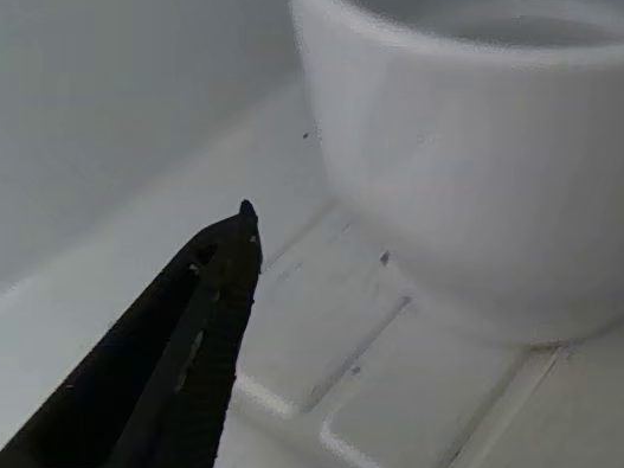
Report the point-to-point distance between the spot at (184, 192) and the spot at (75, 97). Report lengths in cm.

4.3 centimeters or so.

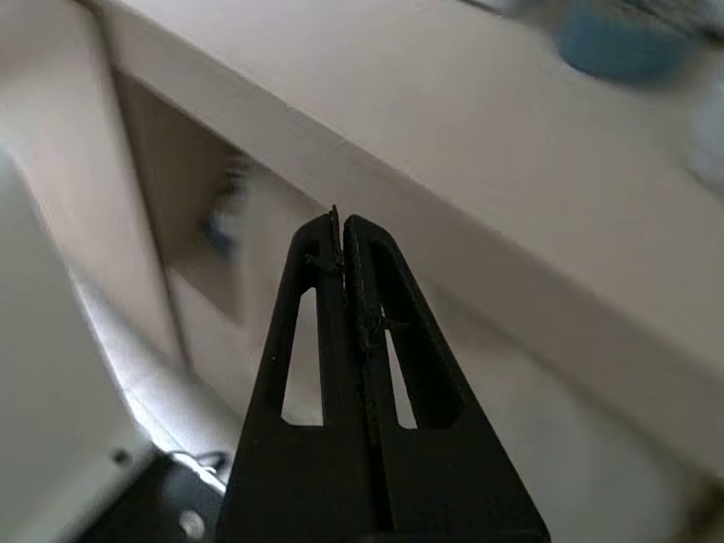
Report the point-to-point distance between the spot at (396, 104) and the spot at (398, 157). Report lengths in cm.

7.1 centimeters or so.

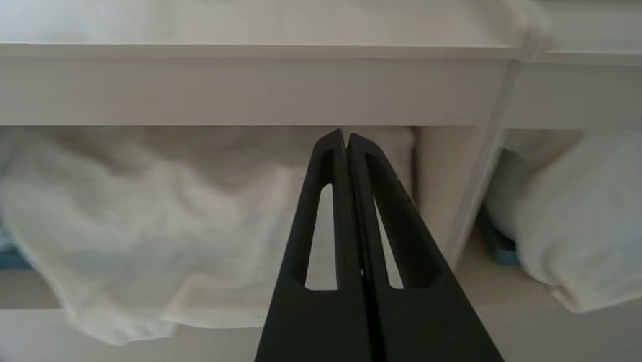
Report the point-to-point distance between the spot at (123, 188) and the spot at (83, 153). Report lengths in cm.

9.7 centimeters or so.

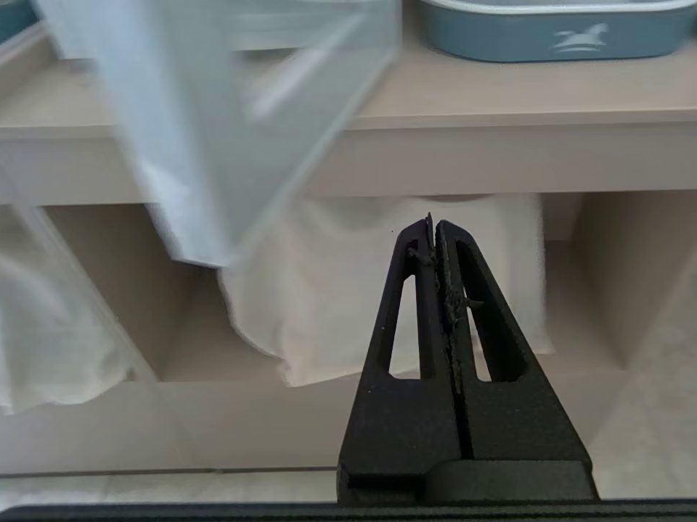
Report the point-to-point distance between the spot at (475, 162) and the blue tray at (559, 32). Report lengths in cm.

17.8 centimeters or so.

